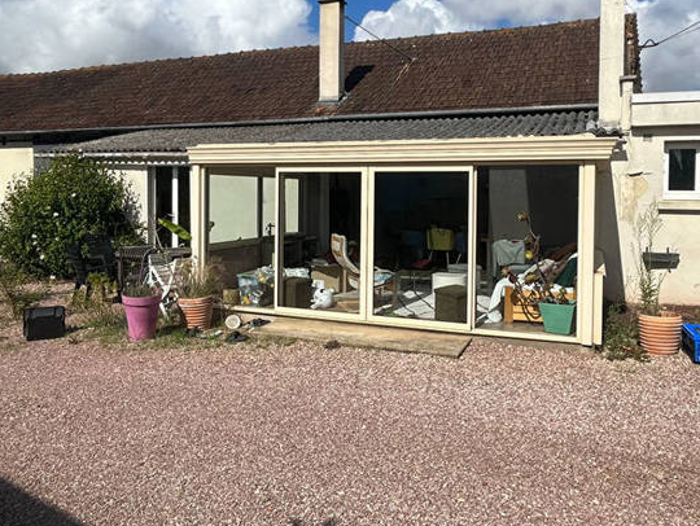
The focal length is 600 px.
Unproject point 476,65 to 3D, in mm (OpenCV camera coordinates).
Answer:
(3125, -4894, 14112)

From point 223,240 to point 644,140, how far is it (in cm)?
771

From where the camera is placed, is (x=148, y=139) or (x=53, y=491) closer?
(x=53, y=491)

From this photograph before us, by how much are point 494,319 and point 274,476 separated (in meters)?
4.55

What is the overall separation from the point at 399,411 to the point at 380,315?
3009 millimetres

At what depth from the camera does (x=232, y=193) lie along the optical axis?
11598 mm

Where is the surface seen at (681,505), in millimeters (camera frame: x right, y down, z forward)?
(2115, 1527, 3863)

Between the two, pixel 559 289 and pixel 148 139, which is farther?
pixel 148 139

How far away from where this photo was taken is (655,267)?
9.78m

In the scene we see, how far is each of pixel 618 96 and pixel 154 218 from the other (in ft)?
31.1

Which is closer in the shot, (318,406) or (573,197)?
(318,406)

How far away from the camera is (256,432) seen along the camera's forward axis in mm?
5141

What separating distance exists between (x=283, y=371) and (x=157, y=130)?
10.9 meters

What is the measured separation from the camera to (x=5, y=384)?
6.42m

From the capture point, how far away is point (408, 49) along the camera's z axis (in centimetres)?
1577

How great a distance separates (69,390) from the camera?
621cm

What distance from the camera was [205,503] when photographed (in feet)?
13.2

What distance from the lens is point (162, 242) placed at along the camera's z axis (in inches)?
506

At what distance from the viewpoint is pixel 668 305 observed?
9.76 meters

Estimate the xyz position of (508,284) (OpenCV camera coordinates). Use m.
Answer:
(2.14, 0.26, 7.96)

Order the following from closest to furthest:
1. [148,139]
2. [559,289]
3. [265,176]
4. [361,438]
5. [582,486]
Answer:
[582,486] → [361,438] → [559,289] → [265,176] → [148,139]

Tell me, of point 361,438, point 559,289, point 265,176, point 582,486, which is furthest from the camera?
point 265,176

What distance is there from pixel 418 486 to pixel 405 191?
10.0 meters
